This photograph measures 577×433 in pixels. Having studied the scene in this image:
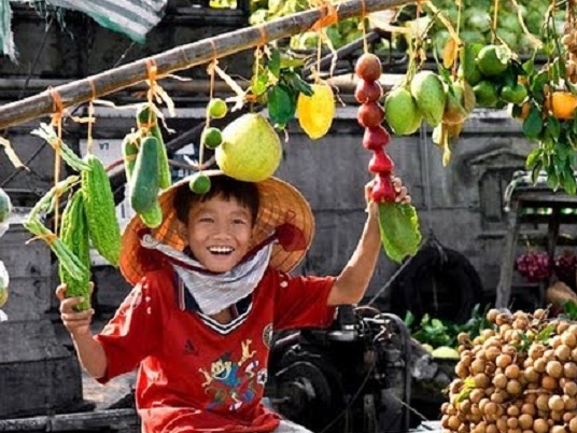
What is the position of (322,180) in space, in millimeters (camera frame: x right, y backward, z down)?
(302, -18999, -321)

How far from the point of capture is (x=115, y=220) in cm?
617

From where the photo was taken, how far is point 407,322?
1684 centimetres

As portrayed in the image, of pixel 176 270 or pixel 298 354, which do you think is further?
pixel 298 354

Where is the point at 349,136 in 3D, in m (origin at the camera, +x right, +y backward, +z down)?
(0.54, -18.99, -0.71)

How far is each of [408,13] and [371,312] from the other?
6.65 m

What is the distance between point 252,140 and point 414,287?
40.8ft

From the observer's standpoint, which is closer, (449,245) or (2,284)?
(2,284)

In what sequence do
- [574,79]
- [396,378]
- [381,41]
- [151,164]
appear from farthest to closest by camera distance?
1. [381,41]
2. [396,378]
3. [574,79]
4. [151,164]

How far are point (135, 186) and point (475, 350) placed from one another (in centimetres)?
183

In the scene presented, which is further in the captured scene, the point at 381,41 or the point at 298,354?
the point at 381,41

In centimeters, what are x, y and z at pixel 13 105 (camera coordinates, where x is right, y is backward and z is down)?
(-78, -607, -32)

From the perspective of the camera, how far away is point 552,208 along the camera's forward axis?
571 inches

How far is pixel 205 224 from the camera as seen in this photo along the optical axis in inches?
272

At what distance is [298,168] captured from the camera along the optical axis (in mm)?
18831

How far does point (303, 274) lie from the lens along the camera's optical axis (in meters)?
18.7

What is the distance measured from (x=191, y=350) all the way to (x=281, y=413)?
5.29 meters

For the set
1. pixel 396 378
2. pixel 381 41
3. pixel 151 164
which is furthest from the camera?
pixel 381 41

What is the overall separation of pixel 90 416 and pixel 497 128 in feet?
28.4

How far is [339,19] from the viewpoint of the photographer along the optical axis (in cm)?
639

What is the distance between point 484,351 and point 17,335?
554cm

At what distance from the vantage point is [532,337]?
735cm

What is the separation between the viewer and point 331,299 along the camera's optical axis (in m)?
7.22
